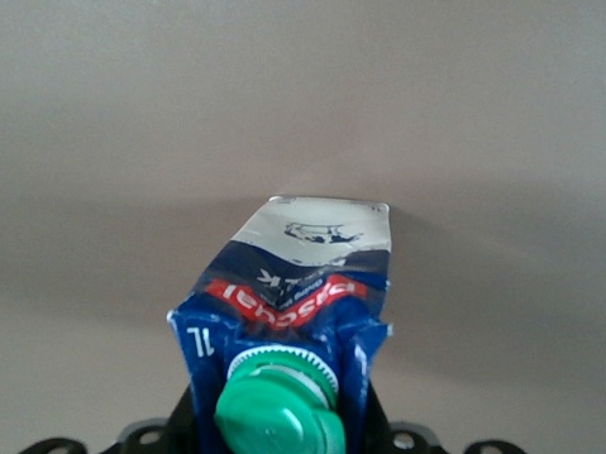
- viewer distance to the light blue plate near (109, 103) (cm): Not in frame
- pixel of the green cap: (281, 426)
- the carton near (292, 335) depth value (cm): 13.9
